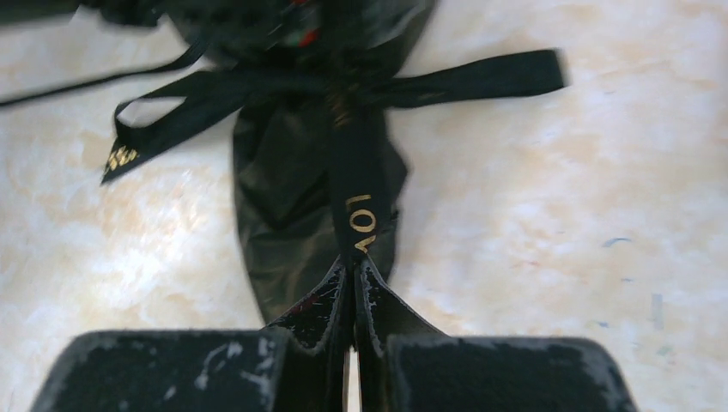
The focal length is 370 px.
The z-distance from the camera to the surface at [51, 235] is 26.3 cm.
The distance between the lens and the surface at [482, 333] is 25.5 cm.
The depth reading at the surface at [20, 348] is 25.7 cm.
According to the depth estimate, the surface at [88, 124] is 26.9 cm from the camera.
